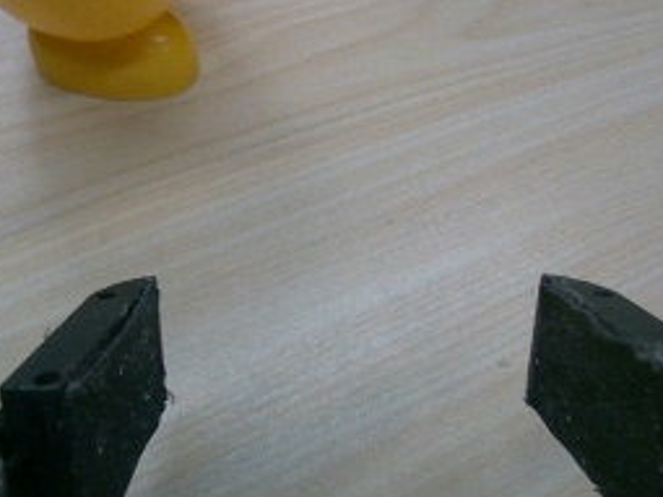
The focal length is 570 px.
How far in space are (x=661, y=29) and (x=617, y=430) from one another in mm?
202

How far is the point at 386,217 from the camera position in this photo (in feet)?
0.519

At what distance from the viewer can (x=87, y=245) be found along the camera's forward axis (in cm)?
14.1

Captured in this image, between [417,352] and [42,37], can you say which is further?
[42,37]

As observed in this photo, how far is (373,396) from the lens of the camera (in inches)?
5.08

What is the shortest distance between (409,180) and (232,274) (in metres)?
0.059

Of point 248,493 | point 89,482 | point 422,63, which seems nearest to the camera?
point 89,482

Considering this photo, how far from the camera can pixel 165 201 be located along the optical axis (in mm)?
151

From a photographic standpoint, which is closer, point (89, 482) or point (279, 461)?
point (89, 482)

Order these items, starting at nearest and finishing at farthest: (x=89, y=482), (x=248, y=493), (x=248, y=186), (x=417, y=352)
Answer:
(x=89, y=482) < (x=248, y=493) < (x=417, y=352) < (x=248, y=186)

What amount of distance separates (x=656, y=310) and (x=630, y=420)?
91 millimetres

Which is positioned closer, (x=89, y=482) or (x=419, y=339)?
(x=89, y=482)

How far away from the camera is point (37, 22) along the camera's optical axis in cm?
13.5

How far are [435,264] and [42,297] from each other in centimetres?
9.9

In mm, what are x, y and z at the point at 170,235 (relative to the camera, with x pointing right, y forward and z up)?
(-42, 146, 3)

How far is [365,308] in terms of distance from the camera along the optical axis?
0.142 metres

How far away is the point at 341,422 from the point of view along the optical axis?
0.409 ft

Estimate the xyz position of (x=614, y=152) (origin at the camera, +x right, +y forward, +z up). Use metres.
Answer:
(0.089, 0.184, 0.030)

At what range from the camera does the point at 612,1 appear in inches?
9.05

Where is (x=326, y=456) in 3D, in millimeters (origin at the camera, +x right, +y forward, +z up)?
(-1, 120, -45)

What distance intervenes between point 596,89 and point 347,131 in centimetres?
9.2

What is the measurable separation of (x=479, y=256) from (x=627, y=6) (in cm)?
14.4

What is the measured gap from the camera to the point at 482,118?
7.26 inches
